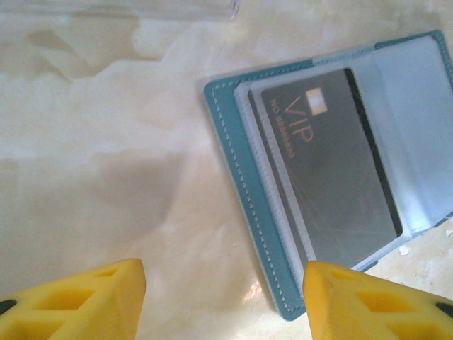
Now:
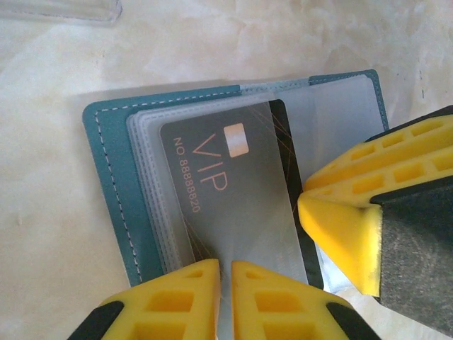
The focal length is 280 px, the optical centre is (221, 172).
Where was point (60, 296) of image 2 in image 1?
[197, 215]
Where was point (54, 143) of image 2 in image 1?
[194, 106]
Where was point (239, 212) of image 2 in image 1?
[327, 164]
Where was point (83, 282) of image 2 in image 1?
[212, 207]
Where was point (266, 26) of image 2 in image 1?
[347, 15]
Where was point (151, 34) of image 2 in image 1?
[257, 26]
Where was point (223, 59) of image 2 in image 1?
[311, 44]
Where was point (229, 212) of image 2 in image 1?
[319, 163]
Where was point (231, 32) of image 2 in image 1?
[317, 21]
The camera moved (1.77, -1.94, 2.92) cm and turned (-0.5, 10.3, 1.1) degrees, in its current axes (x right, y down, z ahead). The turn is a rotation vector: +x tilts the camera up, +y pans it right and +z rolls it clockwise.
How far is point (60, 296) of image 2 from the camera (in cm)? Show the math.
Same point in image 1: (197, 215)
Lens distortion: small
Without the rotation = (197, 215) rotated by (0.5, -10.3, -1.1) degrees = (146, 215)
Parallax in x = 146 - 60 = 86 px
Pixels from centre = 146 - 221 = -75 px
Depth = (focal length * move right - pixels from centre * move ahead) / parallax = (280 * 1.77 - (-75) * 2.92) / 86 = (495.6 - (-219)) / 86 = 714.6 / 86 = 8.3 cm
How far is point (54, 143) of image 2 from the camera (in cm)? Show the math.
Same point in image 1: (194, 106)
Lens distortion: small
Without the rotation = (194, 106) rotated by (0.5, -10.3, -1.1) degrees = (140, 102)
Parallax in x = 140 - 54 = 86 px
Pixels from centre = 140 - 221 = -81 px
Depth = (focal length * move right - pixels from centre * move ahead) / parallax = (280 * 1.77 - (-81) * 2.92) / 86 = (495.6 - (-236.52)) / 86 = 732.12 / 86 = 8.5 cm
